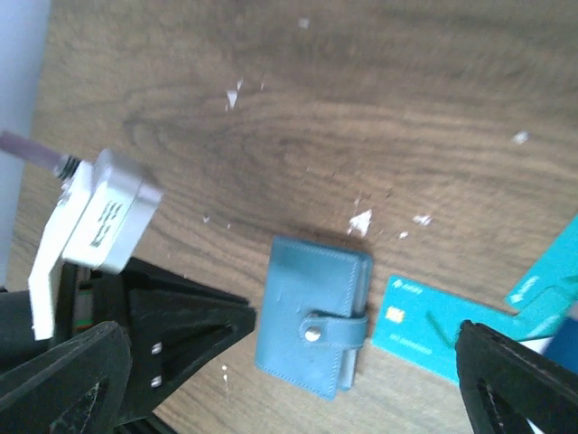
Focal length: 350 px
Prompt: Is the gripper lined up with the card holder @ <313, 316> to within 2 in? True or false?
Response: False

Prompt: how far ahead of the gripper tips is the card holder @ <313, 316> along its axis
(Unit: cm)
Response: 12.7 cm

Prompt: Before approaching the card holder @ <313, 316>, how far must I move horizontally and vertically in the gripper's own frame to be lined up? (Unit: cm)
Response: Right by 1.6 cm / down by 10.0 cm

